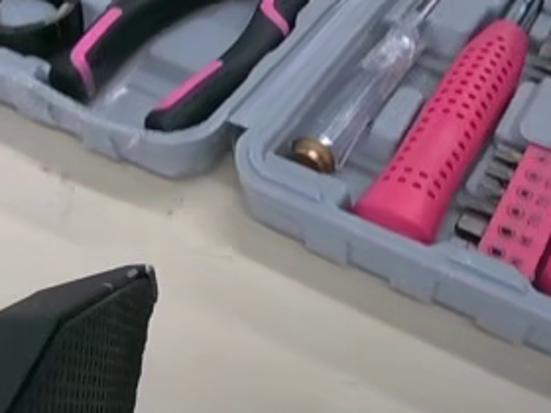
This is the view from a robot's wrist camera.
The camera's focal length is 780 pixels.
Can you tell whether the dotted pink handle at [408, 199] is broader than 0.051m? Answer yes or no.
No
